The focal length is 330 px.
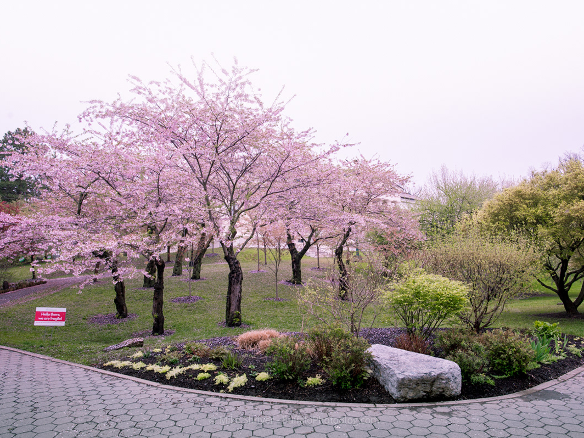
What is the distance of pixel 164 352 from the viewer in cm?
752

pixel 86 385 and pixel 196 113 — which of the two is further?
pixel 196 113

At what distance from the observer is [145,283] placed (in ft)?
65.1

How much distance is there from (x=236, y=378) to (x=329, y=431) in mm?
2001

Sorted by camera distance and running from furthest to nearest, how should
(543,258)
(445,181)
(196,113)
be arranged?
(445,181) > (543,258) > (196,113)

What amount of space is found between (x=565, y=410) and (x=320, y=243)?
16884 mm

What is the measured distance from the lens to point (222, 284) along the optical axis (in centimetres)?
2053

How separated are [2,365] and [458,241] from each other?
1243 centimetres

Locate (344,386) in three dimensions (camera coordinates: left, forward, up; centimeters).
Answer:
(-88, 538, -277)

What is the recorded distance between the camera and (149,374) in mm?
6240

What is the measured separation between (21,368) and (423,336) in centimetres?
895

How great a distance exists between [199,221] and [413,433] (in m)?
9.42

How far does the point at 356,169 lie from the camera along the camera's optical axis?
18.3m

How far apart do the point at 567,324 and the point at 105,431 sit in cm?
1669

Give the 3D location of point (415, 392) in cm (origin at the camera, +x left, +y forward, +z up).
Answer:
(-194, 507, -272)

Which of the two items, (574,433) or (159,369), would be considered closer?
(574,433)

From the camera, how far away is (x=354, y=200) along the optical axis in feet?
58.1

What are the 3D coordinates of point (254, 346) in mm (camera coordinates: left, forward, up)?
(891, 7850, -3059)

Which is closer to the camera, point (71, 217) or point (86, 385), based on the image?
point (86, 385)

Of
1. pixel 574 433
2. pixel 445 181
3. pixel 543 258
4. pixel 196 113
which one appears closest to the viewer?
pixel 574 433

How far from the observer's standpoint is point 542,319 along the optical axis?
597 inches

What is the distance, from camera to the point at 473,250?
9.27m

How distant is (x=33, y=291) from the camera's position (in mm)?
20009
